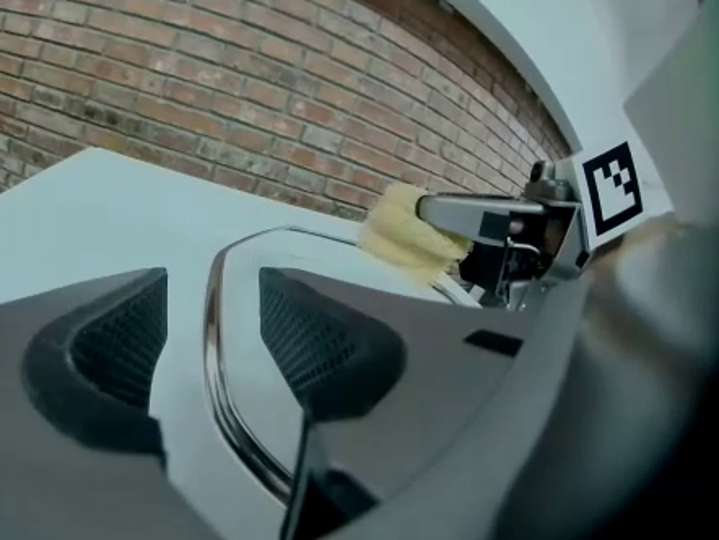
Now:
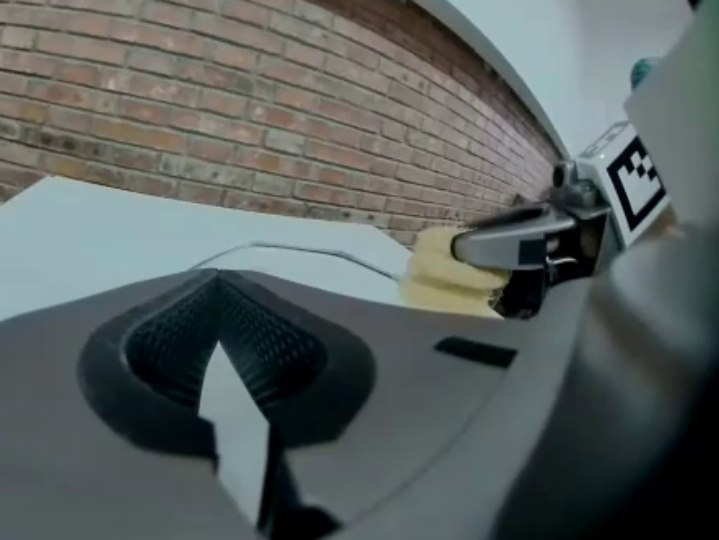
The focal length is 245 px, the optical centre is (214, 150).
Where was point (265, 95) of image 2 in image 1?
[308, 90]
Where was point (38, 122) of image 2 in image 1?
[83, 95]
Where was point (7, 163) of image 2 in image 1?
[48, 131]
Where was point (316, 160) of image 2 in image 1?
[350, 160]
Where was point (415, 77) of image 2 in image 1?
[456, 89]
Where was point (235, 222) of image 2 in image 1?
[267, 209]
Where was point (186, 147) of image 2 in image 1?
[225, 133]
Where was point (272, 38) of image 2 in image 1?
[319, 35]
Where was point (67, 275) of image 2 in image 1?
[111, 237]
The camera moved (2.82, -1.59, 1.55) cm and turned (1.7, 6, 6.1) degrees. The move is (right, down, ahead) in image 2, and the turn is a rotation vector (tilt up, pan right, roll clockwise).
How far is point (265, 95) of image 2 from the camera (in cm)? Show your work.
Same point in image 1: (308, 90)
Lens distortion: small
With the camera's turn undone = (308, 90) rotated by (-1.7, -6, -6.1) degrees = (273, 92)
Shift in x = 273 - 265 = 8 px, too small to triangulate
Depth: about 59.5 cm
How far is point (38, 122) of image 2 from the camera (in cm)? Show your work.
Same point in image 1: (83, 95)
Lens distortion: too large to triangulate
Depth: about 53.4 cm
